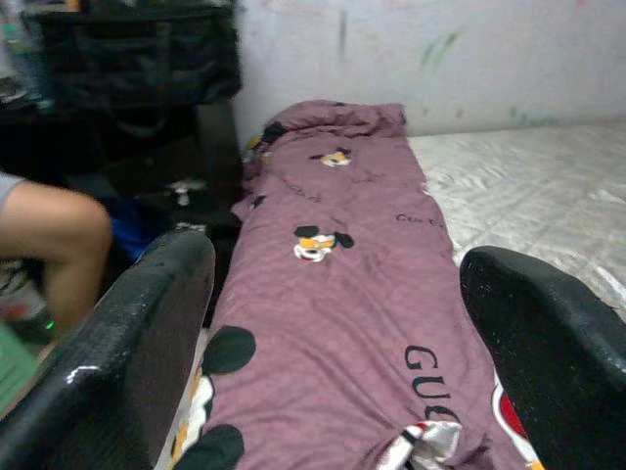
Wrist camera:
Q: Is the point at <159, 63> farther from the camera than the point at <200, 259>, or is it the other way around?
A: the point at <159, 63>
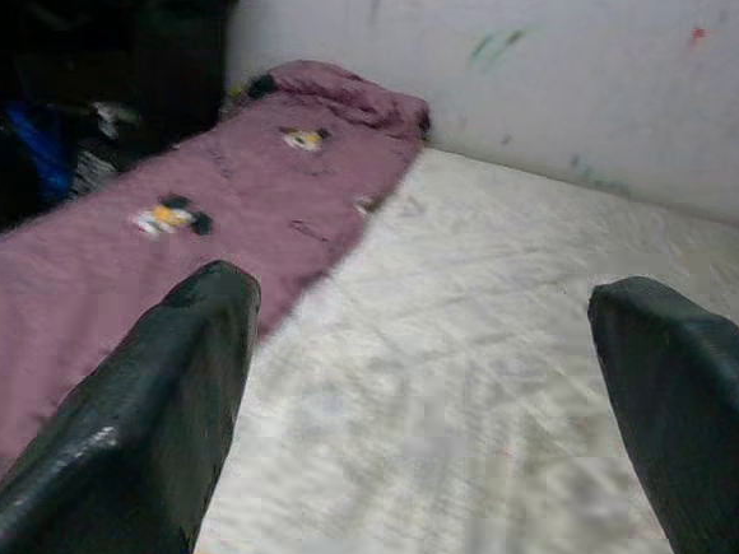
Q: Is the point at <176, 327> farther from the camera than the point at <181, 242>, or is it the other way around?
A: the point at <181, 242>
